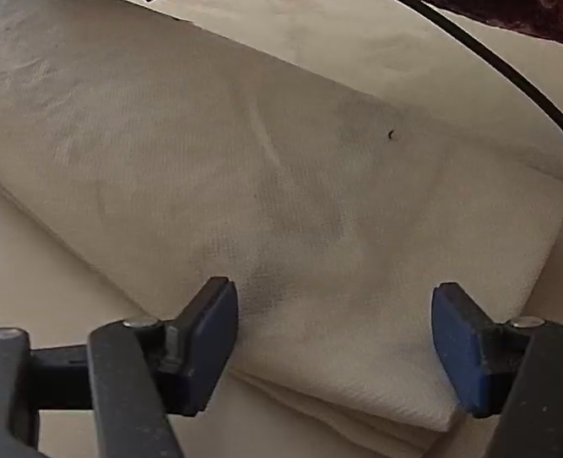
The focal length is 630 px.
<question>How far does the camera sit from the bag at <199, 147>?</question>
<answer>8.0 in from the camera.</answer>
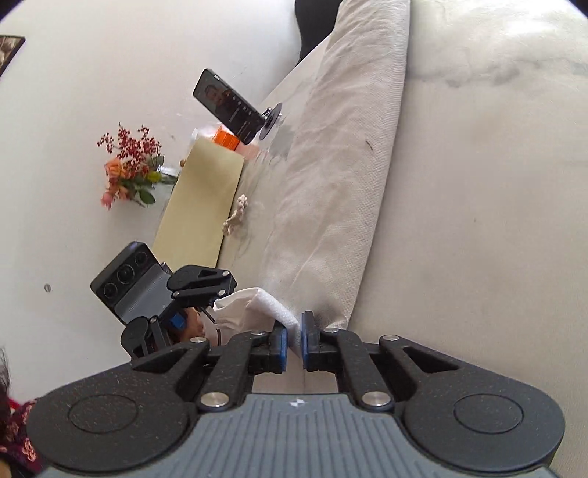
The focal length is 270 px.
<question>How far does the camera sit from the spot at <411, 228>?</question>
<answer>5.3 in from the camera.</answer>
